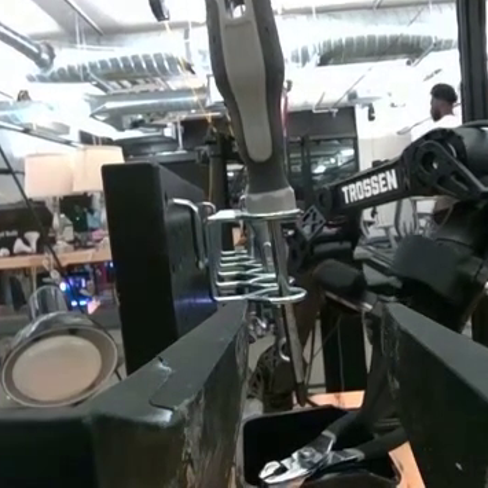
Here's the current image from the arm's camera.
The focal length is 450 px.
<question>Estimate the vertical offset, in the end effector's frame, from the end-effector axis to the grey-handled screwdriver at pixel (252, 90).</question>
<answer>5.3 cm up</answer>
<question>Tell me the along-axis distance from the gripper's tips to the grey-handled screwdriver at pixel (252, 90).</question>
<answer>10.9 cm</answer>
